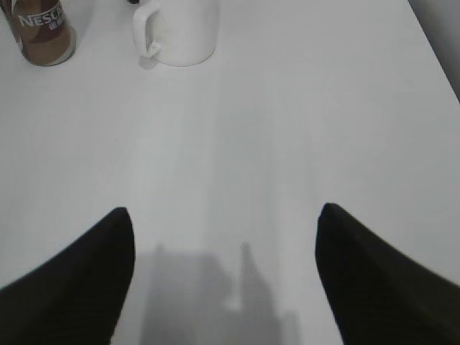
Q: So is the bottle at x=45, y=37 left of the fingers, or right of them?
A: left
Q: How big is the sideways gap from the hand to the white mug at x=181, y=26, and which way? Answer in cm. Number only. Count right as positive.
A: -4.2
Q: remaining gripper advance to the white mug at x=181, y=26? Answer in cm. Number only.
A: 29.1
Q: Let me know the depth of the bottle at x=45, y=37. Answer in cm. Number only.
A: 35.7
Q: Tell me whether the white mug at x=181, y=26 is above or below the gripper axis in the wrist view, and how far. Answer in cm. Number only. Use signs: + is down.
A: -4.7
